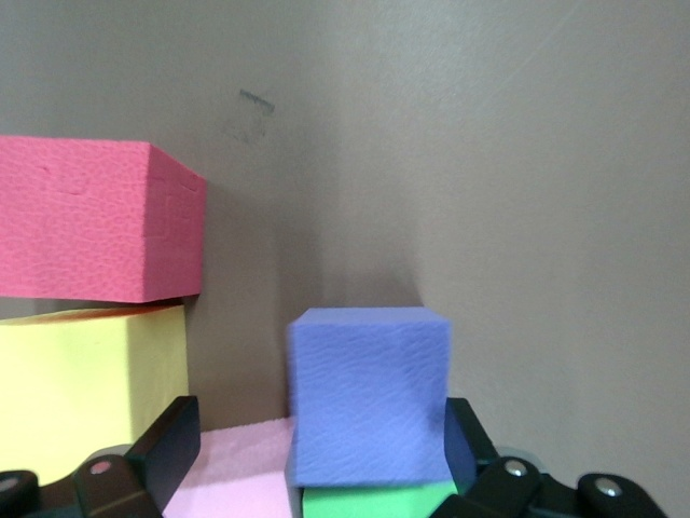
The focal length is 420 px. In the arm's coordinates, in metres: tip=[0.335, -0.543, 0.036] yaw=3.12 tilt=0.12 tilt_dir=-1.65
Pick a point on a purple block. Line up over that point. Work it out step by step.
Purple block: at (368, 366)
Going straight down, the gripper lands at: (322, 421)
Gap right in the picture ≈ 0.017 m
Gap up in the picture ≈ 0.024 m
Picture right, in the arm's axes = (cos(yaw), sin(yaw)) = (cos(3.12), sin(3.12)) = (-1.000, 0.022)
Picture up, in the arm's axes = (-sin(yaw), cos(yaw)) = (-0.022, -1.000)
Move = gap right × picture right + gap up × picture up = 0.017 × (-1.000, 0.022) + 0.024 × (-0.022, -1.000) = (-0.018, -0.024) m
Goal = tip + move = (0.335, -0.543) + (-0.018, -0.024) = (0.317, -0.567) m
Length of the move = √((-0.018)² + (-0.024)²) = 0.030 m
Lined up before the move (within 0.02 m)? 0.030 ≥ 0.02, so no
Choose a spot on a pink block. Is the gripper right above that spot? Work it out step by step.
Pink block: at (101, 221)
Going straight down, the gripper lands at: (322, 421)
Gap right in the picture ≈ -0.080 m
Gap up in the picture ≈ 0.078 m
Picture right, in the arm's axes = (cos(yaw), sin(yaw)) = (cos(3.12), sin(3.12)) = (-1.000, 0.022)
Picture up, in the arm's axes = (-sin(yaw), cos(yaw)) = (-0.022, -1.000)
Move = gap right × picture right + gap up × picture up = -0.080 × (-1.000, 0.022) + 0.078 × (-0.022, -1.000) = (0.078, -0.080) m
Goal = tip + move = (0.335, -0.543) + (0.078, -0.080) = (0.413, -0.623) m
Length of the move = √(0.078² + (-0.080)²) = 0.112 m
Lined up (within 0.02 m)? 0.112 ≥ 0.02, so no
